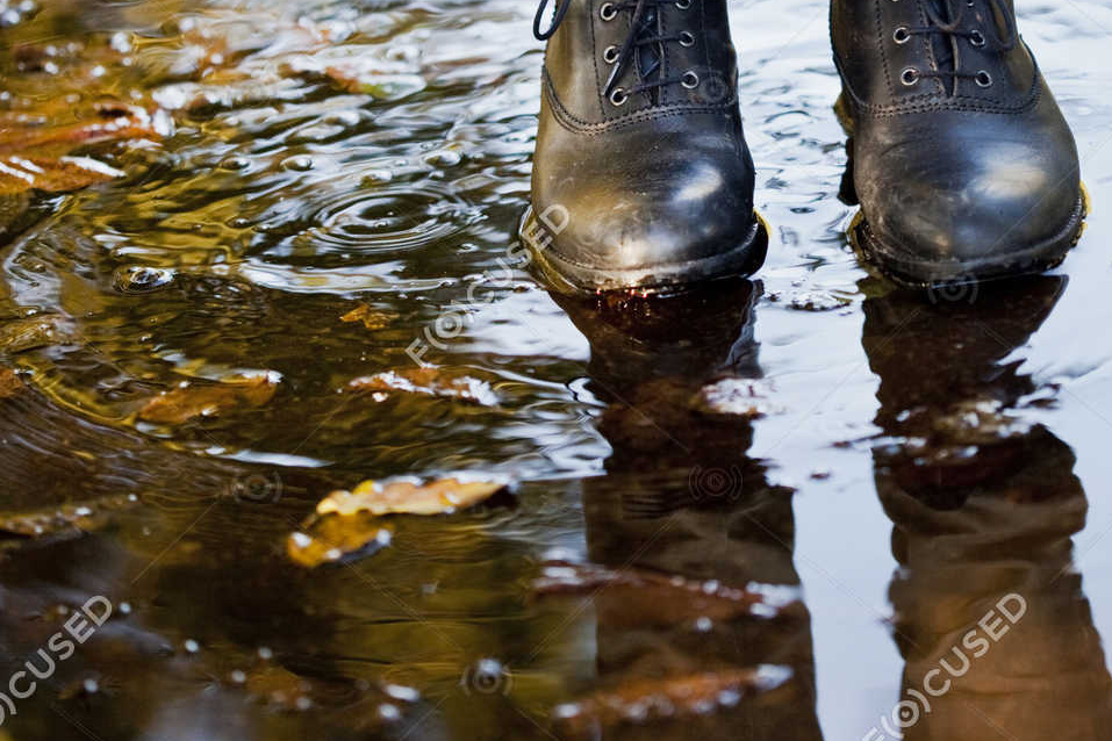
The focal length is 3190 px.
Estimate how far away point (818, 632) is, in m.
1.177
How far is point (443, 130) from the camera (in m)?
1.495
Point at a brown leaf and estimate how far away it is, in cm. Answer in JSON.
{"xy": [662, 594], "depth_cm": 120.3}
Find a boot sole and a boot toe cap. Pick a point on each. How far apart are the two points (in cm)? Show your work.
Boot sole: at (971, 267), depth ~ 133.1 cm
Boot toe cap: at (976, 201), depth ~ 133.2 cm
Offset in the image plane ~ 2.8 cm
Depth offset = 133.2 - 133.1 = 0.1 cm
Straight-line distance = sqrt(offset in the image plane**2 + depth offset**2) = sqrt(2.8**2 + 0.1**2) = 2.8 cm
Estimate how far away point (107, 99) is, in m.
1.539
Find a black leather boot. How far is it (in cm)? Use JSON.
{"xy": [940, 63], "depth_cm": 137.0}
